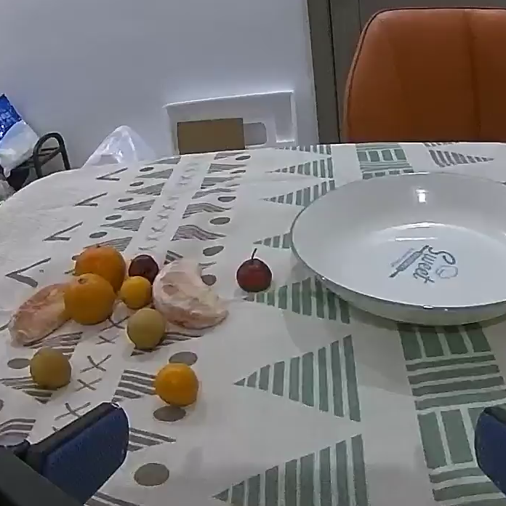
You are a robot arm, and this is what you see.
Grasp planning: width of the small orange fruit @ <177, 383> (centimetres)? approx. 2.7 cm
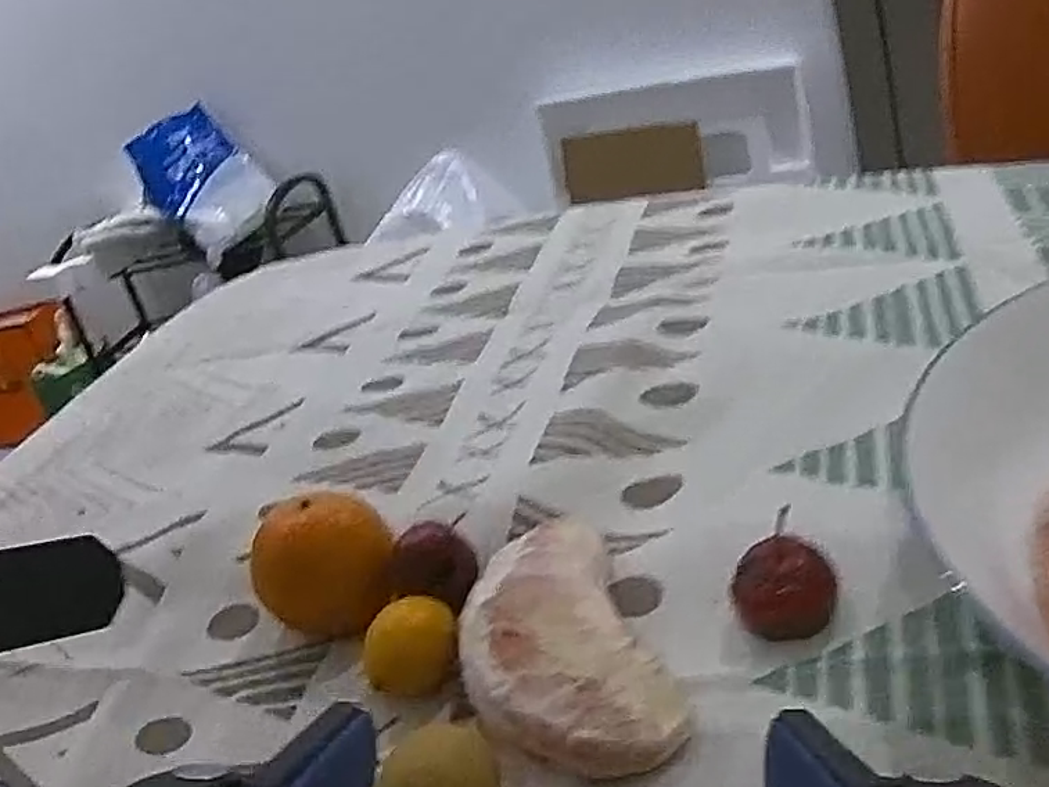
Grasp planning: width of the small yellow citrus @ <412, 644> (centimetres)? approx. 2.4 cm
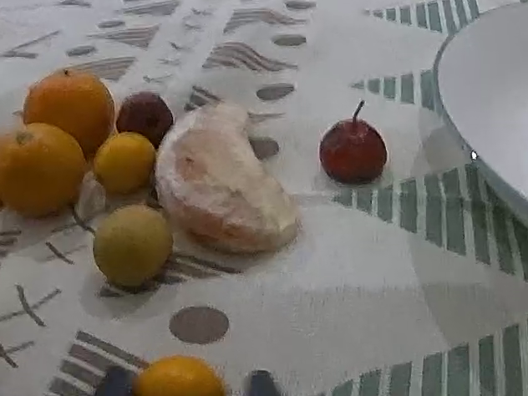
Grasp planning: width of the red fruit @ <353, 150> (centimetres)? approx. 2.6 cm
